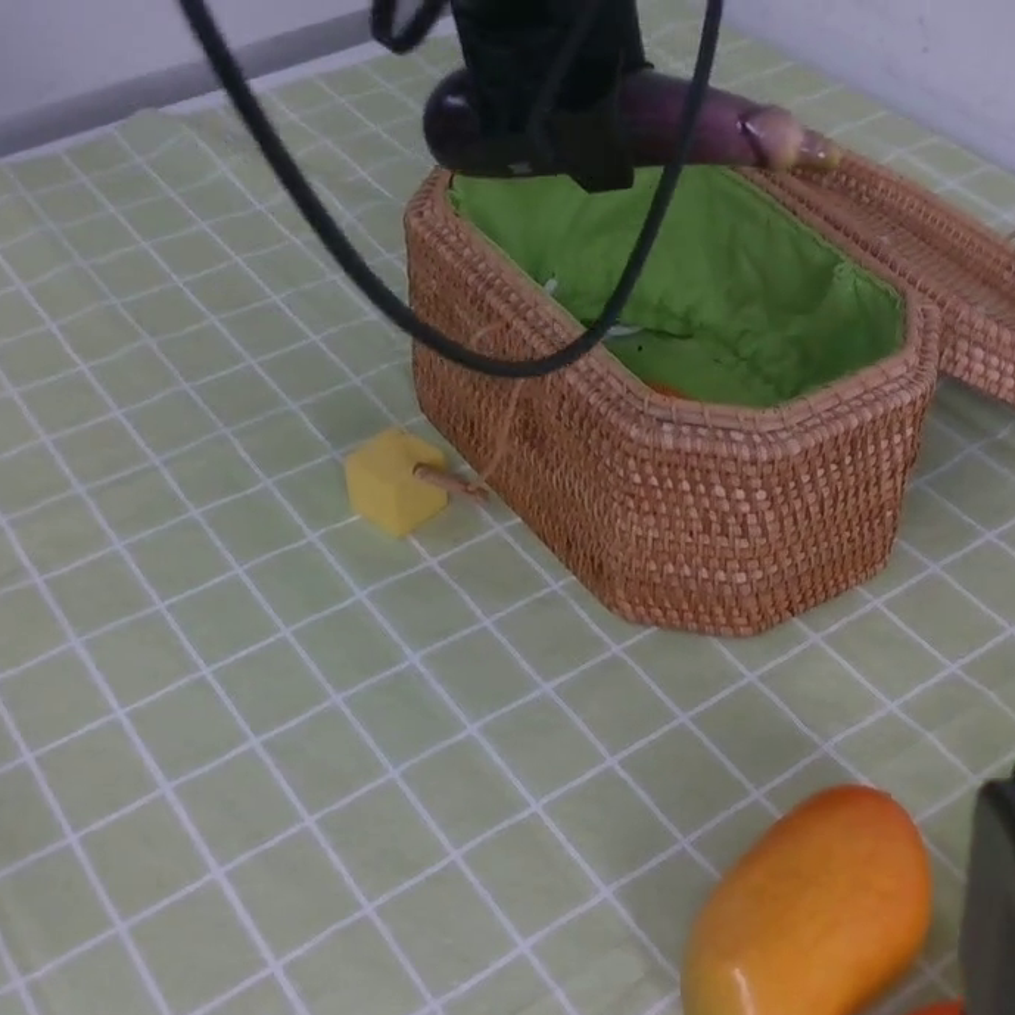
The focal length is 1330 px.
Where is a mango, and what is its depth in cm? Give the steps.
Position in the image: (818, 911)
Endpoints: (735, 865), (871, 1001)
Size in pixels = √((871 - 735)² + (1001 - 865)²) = 192 px
Real size ≈ 6.4 cm
Depth = focal length · real size / size in pixels = 1330 · 6.4 / 192 = 44.3 cm
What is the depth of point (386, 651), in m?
0.61
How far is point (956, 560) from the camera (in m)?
0.65
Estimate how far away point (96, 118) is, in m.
1.01
